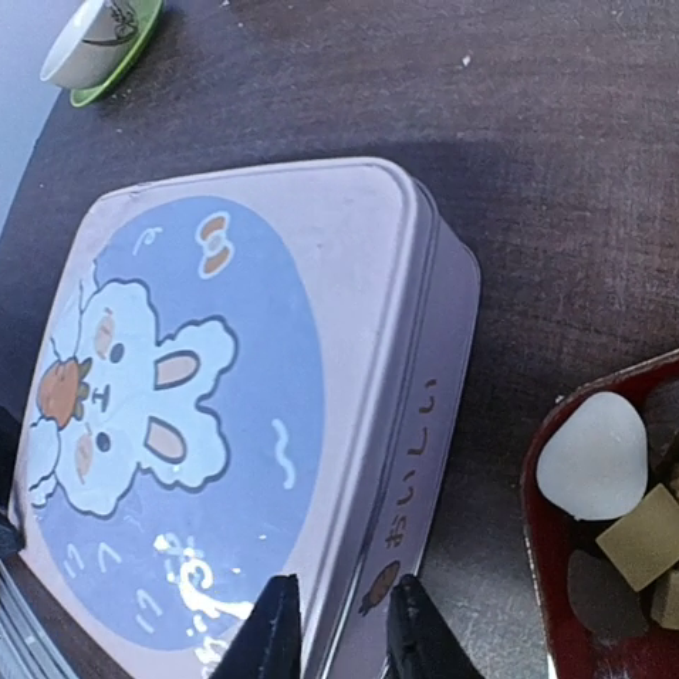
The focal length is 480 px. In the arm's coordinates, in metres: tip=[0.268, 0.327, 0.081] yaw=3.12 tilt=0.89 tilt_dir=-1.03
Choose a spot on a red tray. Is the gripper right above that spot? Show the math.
Red tray: pixel (594, 661)
Going straight down, the gripper lands at: (456, 551)
Offset right in the picture ≈ 0.048 m
Offset up in the picture ≈ -0.038 m
Picture right, in the arm's axes = (cos(yaw), sin(yaw)) = (cos(3.12), sin(3.12)) = (-1.000, 0.022)
Picture up, in the arm's axes = (-sin(yaw), cos(yaw)) = (-0.022, -1.000)
Move = offset right × picture right + offset up × picture up = 0.048 × (-1.000, 0.022) + (-0.038) × (-0.022, -1.000) = (-0.047, 0.039) m
Target = tip + move = (0.268, 0.327) + (-0.047, 0.039) = (0.221, 0.366) m
Length of the move = √((-0.047)² + 0.039²) = 0.061 m
Lined up (within 0.02 m)? 0.061 ≥ 0.02, so no
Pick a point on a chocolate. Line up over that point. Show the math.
Chocolate: pixel (604, 603)
Going straight down, the gripper lands at: (456, 551)
Offset right in the picture ≈ 0.050 m
Offset up in the picture ≈ -0.015 m
Picture right, in the arm's axes = (cos(yaw), sin(yaw)) = (cos(3.12), sin(3.12)) = (-1.000, 0.022)
Picture up, in the arm's axes = (-sin(yaw), cos(yaw)) = (-0.022, -1.000)
Move = offset right × picture right + offset up × picture up = 0.050 × (-1.000, 0.022) + (-0.015) × (-0.022, -1.000) = (-0.050, 0.016) m
Target = tip + move = (0.268, 0.327) + (-0.050, 0.016) = (0.218, 0.343) m
Length of the move = √((-0.050)² + 0.016²) = 0.052 m
Lined up to begin with (within 0.02 m)? 0.052 ≥ 0.02, so no
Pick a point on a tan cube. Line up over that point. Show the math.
Tan cube: pixel (648, 540)
Going straight down, the gripper lands at: (456, 551)
Offset right in the picture ≈ 0.063 m
Offset up in the picture ≈ 0.003 m
Picture right, in the arm's axes = (cos(yaw), sin(yaw)) = (cos(3.12), sin(3.12)) = (-1.000, 0.022)
Picture up, in the arm's axes = (-sin(yaw), cos(yaw)) = (-0.022, -1.000)
Move = offset right × picture right + offset up × picture up = 0.063 × (-1.000, 0.022) + 0.003 × (-0.022, -1.000) = (-0.063, -0.002) m
Target = tip + move = (0.268, 0.327) + (-0.063, -0.002) = (0.205, 0.325) m
Length of the move = √((-0.063)² + (-0.002)²) = 0.063 m
Lined up to begin with (within 0.02 m)? 0.063 ≥ 0.02, so no
